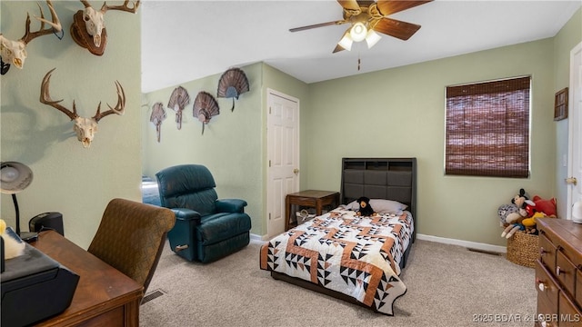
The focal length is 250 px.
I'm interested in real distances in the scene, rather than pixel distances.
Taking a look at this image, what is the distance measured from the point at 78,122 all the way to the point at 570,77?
418cm

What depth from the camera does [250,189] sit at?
3.74 meters

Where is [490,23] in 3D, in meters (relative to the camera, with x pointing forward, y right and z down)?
(2.52, 2.01, -1.41)

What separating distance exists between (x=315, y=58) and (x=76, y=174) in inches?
114

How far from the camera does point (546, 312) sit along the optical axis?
1312mm

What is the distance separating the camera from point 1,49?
1327 mm

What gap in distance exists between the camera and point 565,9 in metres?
2.28

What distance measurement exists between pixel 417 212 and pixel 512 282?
53.0 inches

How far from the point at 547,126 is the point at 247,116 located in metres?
3.66

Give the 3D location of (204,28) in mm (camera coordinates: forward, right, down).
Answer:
(2623, -909, -1414)

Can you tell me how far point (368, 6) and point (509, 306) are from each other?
103 inches

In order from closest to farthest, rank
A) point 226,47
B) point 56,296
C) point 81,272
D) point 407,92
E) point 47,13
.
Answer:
point 56,296 → point 81,272 → point 47,13 → point 226,47 → point 407,92

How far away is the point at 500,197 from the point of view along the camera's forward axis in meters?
3.08

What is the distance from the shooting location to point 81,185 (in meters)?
1.79

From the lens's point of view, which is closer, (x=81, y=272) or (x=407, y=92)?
(x=81, y=272)

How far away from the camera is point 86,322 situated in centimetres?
73

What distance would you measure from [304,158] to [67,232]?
3.35m

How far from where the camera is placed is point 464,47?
10.1ft

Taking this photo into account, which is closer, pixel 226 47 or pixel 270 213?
pixel 226 47

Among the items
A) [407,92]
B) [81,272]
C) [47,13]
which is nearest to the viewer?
[81,272]

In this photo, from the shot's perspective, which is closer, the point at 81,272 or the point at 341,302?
the point at 81,272

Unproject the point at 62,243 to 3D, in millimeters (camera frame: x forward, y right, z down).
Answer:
(1228, -1121, 394)

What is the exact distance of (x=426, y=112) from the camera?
3.51 meters
